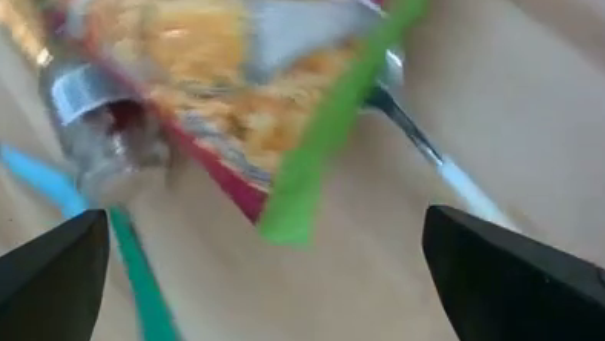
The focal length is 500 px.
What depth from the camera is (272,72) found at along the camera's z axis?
127 mm

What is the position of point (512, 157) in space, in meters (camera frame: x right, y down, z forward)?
(0.060, -0.004, 0.154)

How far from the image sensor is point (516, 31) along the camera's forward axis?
0.499 ft

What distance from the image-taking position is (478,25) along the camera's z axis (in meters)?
0.156

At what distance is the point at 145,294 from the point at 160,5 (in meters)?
0.129

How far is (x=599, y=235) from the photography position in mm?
146

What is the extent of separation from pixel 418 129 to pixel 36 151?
197 mm

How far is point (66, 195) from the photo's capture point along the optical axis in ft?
0.730

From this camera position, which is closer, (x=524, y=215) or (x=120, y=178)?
(x=524, y=215)

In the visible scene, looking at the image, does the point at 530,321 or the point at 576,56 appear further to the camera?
the point at 576,56

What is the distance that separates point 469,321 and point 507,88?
0.267 feet

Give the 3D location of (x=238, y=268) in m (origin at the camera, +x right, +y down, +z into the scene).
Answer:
(-0.026, 0.038, 0.196)

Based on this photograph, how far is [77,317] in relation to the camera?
3.33 inches

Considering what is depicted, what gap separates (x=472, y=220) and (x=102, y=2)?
0.435 ft

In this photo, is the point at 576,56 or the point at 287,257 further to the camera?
the point at 287,257

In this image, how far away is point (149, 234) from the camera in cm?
21.6

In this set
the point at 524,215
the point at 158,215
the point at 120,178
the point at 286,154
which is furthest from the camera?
the point at 158,215

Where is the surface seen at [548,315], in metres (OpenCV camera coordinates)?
(0.035, 0.021, 0.079)

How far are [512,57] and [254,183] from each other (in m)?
0.084

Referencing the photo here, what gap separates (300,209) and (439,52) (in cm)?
6.8

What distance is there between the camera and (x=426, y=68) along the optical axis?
0.535 ft

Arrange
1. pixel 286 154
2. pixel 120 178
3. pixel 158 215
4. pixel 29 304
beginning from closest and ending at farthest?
pixel 29 304 < pixel 286 154 < pixel 120 178 < pixel 158 215

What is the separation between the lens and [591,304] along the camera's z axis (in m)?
0.071
